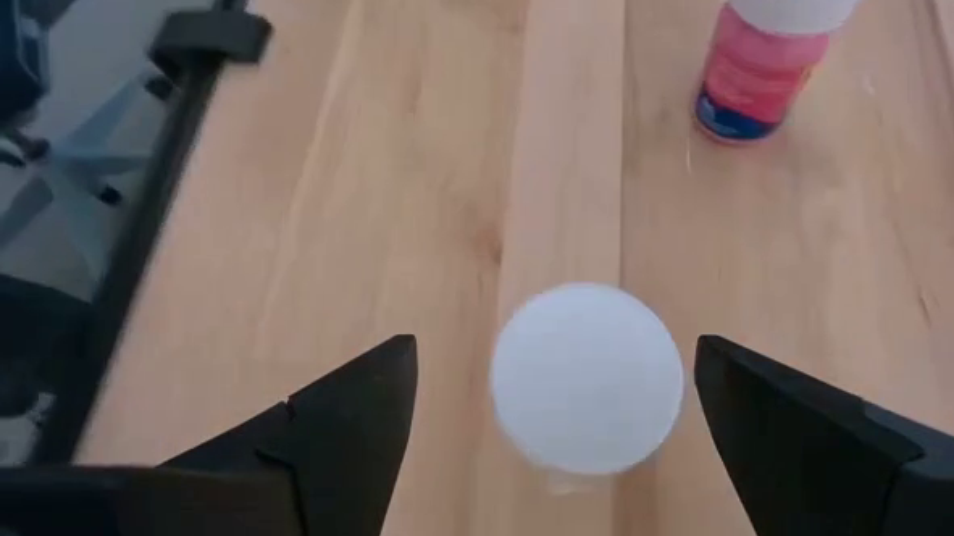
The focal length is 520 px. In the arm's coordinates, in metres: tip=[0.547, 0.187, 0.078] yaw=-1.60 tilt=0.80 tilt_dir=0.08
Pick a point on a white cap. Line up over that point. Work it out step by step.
White cap: pixel (588, 380)
Going straight down, the gripper lands at: (563, 371)
Gap right in the image ≈ 0.005 m
Gap up in the image ≈ -0.002 m
Image right, in the arm's axes = (cos(yaw), sin(yaw)) = (cos(-1.60), sin(-1.60)) = (-0.029, -1.000)
Image up, in the arm's axes = (-sin(yaw), cos(yaw)) = (1.000, -0.029)
Move = gap right × image right + gap up × image up = 0.005 × (-0.029, -1.000) + (-0.002) × (1.000, -0.029) = (-0.002, -0.005) m
Target = tip + move = (0.547, 0.187) + (-0.002, -0.005) = (0.545, 0.182) m
Length of the move = √((-0.002)² + (-0.005)²) = 0.005 m
Already lined up (within 0.02 m)? 0.005 < 0.02, so yes
